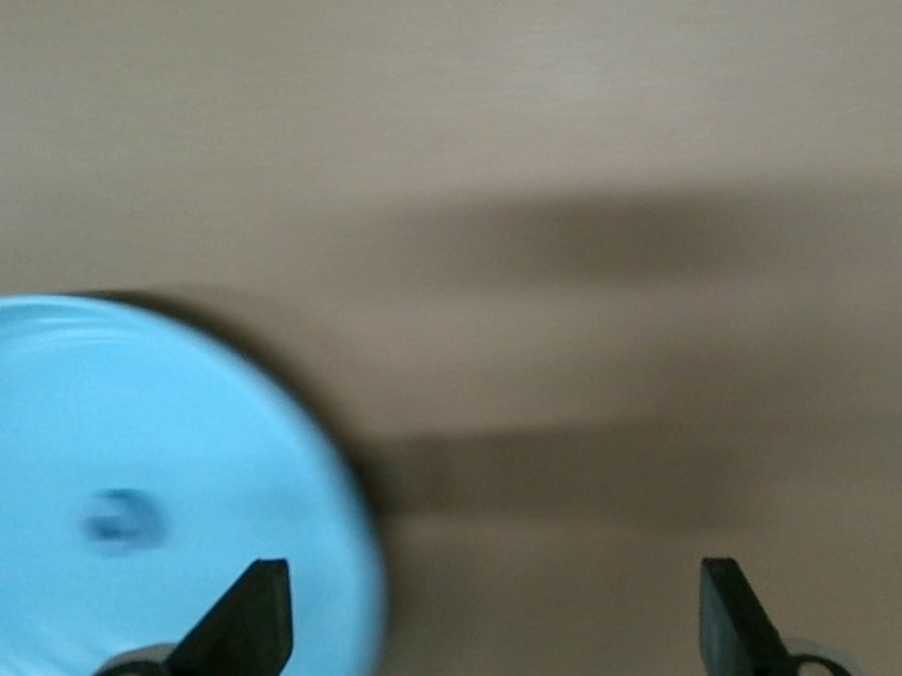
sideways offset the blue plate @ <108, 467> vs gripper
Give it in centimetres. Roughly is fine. 15 centimetres left.
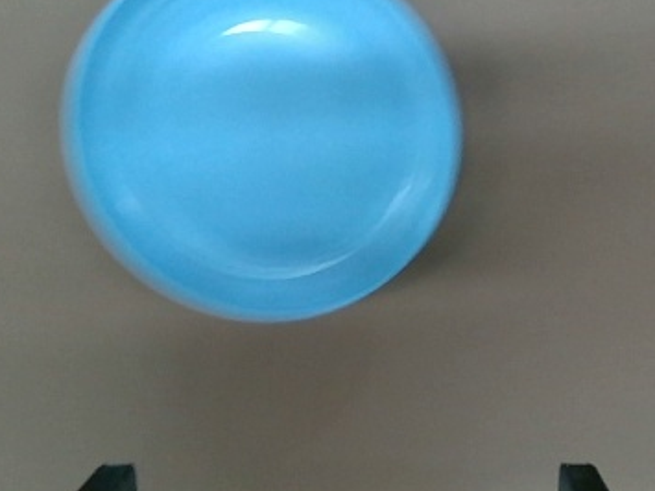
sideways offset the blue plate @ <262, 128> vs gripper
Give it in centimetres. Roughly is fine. 6 centimetres left.
